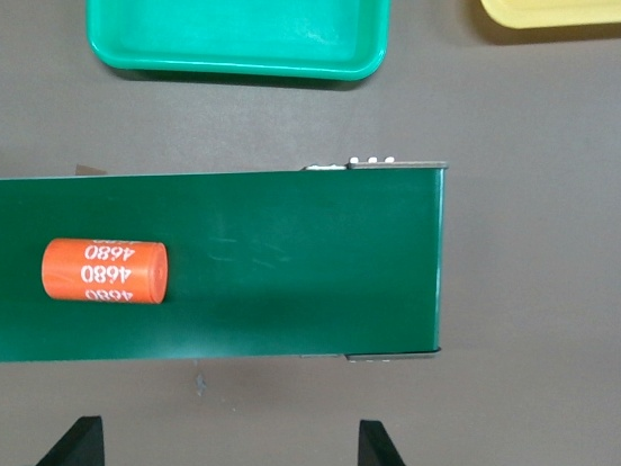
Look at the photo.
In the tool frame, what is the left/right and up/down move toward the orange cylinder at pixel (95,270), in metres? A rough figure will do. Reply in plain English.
The sideways and vertical offset from the gripper's axis to the orange cylinder at pixel (95,270) is 0.11 metres to the left and 0.04 metres up.
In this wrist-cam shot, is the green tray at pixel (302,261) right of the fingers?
yep
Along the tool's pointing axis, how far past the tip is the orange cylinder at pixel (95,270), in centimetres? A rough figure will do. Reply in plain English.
Along the tool axis, the orange cylinder at pixel (95,270) sits beyond the tool tip by 16 centimetres.
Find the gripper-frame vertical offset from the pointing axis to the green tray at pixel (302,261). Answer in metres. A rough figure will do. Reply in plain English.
The up/down move of the end effector in its own frame that lines it up with the green tray at pixel (302,261) is 0.05 metres up.
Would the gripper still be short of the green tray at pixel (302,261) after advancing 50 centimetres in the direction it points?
nope
